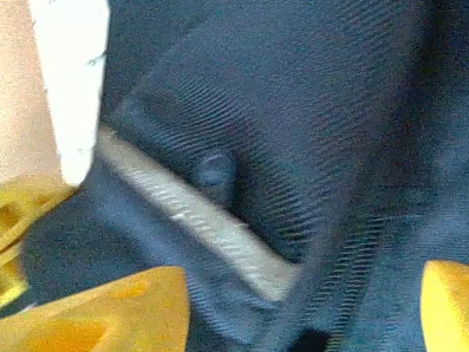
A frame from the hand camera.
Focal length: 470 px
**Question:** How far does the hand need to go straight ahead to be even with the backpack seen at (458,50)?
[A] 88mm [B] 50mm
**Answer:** [B]

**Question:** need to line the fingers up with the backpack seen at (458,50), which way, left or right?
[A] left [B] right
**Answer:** [B]

